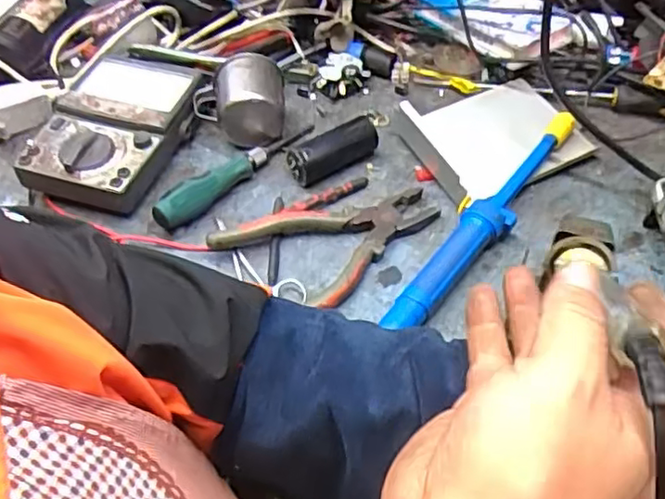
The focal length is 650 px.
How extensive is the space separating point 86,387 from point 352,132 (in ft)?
1.357

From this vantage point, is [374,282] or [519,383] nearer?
[519,383]

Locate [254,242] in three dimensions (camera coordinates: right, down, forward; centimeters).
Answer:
(-6.6, -0.6, 55.6)

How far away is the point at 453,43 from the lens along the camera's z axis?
2.341ft

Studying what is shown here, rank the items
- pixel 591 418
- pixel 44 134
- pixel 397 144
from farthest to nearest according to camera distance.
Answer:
pixel 397 144 > pixel 44 134 > pixel 591 418

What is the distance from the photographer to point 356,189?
605 mm

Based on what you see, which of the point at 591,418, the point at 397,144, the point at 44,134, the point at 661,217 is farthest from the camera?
the point at 397,144

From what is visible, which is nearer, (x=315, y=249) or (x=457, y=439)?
(x=457, y=439)

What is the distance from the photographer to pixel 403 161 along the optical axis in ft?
2.067

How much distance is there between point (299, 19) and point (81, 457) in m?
0.587

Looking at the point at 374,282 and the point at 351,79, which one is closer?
the point at 374,282

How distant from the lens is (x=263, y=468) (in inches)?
14.52

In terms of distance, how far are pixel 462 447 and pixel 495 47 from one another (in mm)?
553

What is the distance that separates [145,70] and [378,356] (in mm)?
452

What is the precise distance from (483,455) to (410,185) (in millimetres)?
417

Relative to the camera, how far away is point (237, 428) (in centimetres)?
37.0

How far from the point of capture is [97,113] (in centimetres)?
61.0

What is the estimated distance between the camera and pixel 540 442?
204mm

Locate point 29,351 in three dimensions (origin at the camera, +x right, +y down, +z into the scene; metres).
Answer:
(-0.118, 0.040, 0.254)

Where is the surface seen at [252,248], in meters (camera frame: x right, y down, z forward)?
(-0.068, -0.001, 0.560)

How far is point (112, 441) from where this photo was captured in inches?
10.90

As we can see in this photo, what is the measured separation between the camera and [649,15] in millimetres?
703

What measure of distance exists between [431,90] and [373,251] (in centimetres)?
25.6
